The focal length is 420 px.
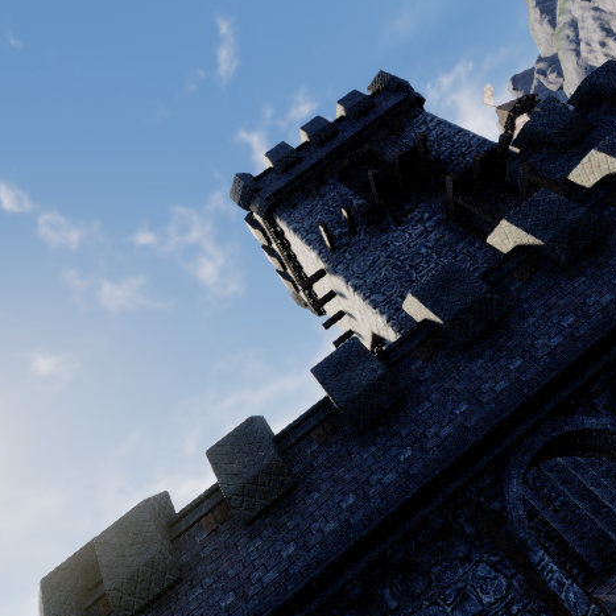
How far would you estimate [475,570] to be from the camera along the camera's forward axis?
7.67 m

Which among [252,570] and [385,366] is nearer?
[252,570]

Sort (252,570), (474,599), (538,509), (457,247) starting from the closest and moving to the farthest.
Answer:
1. (474,599)
2. (252,570)
3. (457,247)
4. (538,509)

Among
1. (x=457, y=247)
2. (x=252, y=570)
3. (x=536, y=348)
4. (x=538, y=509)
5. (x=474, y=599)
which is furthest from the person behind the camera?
(x=538, y=509)

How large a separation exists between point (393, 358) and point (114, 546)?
7332mm

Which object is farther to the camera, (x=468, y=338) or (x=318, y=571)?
(x=468, y=338)

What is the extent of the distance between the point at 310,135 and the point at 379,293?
1074cm

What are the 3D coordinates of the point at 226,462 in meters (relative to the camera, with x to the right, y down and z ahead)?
(-1.78, 3.36, 9.22)

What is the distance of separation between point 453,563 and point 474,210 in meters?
12.3

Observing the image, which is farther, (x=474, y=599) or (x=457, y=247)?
(x=457, y=247)

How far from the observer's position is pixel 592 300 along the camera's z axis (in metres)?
9.14

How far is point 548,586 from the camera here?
7.14 meters

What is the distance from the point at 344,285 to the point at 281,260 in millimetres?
8968

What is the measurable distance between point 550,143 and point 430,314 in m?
10.2

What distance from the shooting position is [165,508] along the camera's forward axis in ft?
32.5

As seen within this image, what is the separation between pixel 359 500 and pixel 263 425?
277 cm

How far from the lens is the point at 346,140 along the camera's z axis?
73.2 feet

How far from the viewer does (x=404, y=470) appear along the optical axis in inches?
334

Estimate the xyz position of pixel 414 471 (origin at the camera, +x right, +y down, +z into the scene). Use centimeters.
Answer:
(214, 325, 842)

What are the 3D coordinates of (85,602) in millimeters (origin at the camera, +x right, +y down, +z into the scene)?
(-4778, 6309, 9038)

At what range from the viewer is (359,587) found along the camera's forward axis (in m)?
7.78

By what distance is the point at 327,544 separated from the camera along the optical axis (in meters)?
8.21

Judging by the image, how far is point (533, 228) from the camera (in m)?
9.94
